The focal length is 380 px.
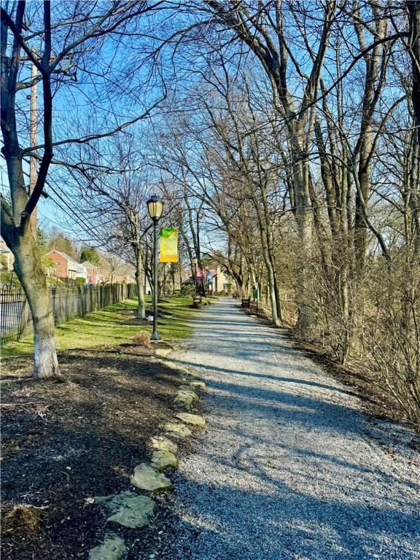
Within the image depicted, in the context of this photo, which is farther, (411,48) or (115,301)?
(115,301)

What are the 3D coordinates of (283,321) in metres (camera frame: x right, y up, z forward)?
(3.16, -1.77, 16.47)

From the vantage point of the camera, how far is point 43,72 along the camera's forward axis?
385 centimetres

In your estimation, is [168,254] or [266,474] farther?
[168,254]

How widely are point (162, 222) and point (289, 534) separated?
62.8ft

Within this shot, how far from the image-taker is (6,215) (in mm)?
4422

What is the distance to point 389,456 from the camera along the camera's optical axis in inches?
143

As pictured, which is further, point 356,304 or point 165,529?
point 356,304

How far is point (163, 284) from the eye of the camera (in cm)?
3469

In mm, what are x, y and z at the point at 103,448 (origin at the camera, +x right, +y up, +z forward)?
(-878, -1391, 3164)

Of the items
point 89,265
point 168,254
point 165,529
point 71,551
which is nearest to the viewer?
point 71,551

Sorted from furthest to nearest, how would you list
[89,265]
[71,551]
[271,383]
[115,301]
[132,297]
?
[89,265]
[132,297]
[115,301]
[271,383]
[71,551]

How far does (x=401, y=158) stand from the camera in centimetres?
1130

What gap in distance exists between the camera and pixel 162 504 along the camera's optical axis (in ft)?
8.54

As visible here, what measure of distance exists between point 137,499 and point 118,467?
428mm

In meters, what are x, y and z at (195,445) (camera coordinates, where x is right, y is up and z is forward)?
(-0.14, -1.62, 3.74)

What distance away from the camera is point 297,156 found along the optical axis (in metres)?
8.28

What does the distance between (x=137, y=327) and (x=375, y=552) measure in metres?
11.7

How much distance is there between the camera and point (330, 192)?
434 inches

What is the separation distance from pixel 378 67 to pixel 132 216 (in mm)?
9297

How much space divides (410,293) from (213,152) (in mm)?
14054

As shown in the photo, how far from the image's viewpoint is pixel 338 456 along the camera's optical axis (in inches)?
142

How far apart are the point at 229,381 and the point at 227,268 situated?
29.6 meters
